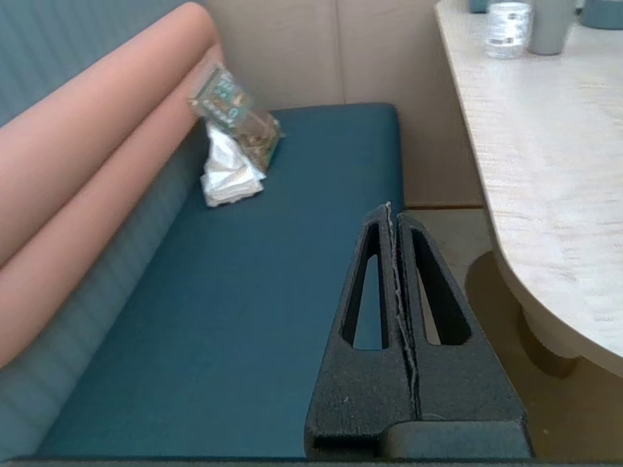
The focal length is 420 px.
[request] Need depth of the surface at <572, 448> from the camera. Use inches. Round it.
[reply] approx. 34 inches
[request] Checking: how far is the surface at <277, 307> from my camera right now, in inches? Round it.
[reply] approx. 31 inches
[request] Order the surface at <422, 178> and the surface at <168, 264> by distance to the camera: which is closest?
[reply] the surface at <168, 264>
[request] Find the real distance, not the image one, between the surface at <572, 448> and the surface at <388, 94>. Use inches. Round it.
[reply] approx. 47 inches
